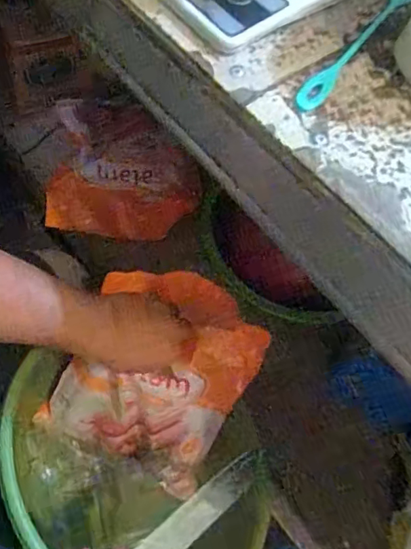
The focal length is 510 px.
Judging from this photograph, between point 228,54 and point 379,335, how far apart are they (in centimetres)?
21.1

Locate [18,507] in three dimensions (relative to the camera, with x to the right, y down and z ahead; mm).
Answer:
(-169, 201, 458)

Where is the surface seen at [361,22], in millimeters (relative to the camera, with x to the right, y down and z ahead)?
(114, -192, 386)

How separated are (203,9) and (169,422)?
1.432 feet

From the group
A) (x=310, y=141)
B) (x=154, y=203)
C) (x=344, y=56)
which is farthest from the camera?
(x=154, y=203)

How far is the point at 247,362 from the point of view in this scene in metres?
0.605

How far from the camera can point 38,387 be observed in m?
0.601

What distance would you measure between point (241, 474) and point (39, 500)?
235 millimetres

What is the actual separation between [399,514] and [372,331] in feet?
1.118

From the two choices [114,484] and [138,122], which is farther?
[138,122]

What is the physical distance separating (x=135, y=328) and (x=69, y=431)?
7.55 inches

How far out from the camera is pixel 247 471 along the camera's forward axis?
26.06 inches

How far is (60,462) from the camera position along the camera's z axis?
60.0 cm

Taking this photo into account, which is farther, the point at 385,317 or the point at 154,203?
the point at 154,203

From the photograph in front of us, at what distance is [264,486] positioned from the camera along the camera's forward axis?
65.1 cm

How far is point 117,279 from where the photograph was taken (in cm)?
53.2

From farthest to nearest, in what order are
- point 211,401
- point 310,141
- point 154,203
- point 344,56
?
point 154,203 → point 211,401 → point 344,56 → point 310,141

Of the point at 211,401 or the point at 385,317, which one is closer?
the point at 385,317

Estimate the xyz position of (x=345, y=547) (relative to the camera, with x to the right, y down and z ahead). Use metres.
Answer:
(0.135, 0.278, 0.623)

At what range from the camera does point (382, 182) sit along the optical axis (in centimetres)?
33.0

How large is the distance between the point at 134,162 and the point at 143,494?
1.349 feet

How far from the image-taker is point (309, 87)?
0.346m

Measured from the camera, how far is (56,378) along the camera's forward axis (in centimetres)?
59.8
